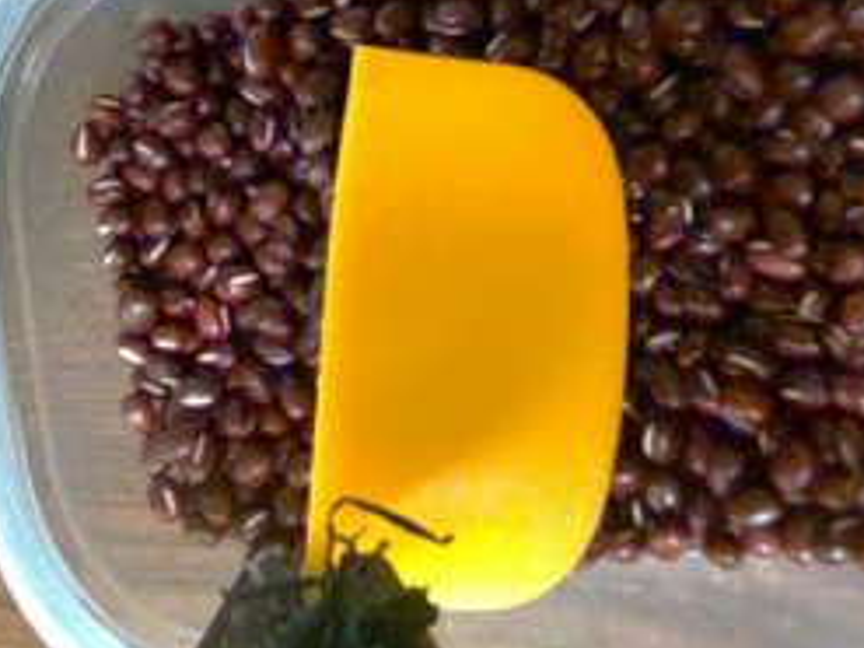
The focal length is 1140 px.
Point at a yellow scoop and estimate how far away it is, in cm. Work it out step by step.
Pixel: (477, 239)
Edge pixels: (451, 607), (498, 63)
Apparent span = sqrt((498 - 451)^2 + (607 - 63)^2) = 546 px
Real span ≈ 6.1 cm
Distance = focal length * real span / apparent span = 1140 * 6.1 / 546 = 12.7 cm
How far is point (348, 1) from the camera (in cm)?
17.2
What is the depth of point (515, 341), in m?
0.119
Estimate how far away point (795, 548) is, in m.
0.141
